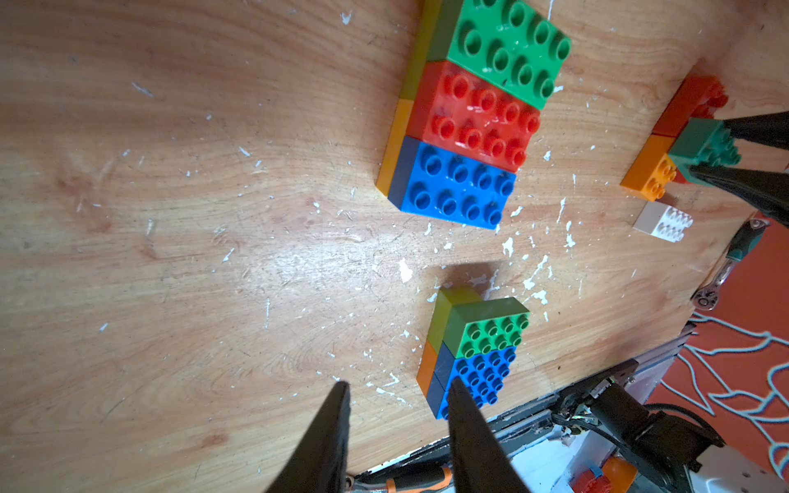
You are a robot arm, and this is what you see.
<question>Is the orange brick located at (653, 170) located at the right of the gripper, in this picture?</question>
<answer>Yep.</answer>
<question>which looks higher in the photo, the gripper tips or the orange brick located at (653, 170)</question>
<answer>The orange brick located at (653, 170) is higher in the photo.</answer>
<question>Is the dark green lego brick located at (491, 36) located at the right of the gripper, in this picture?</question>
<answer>Yep.</answer>
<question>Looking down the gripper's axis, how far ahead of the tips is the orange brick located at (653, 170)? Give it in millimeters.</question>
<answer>Roughly 185 mm.</answer>
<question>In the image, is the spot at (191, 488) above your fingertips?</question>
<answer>Nope.</answer>
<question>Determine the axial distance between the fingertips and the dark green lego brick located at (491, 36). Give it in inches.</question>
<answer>3.2 in from the fingertips.</answer>
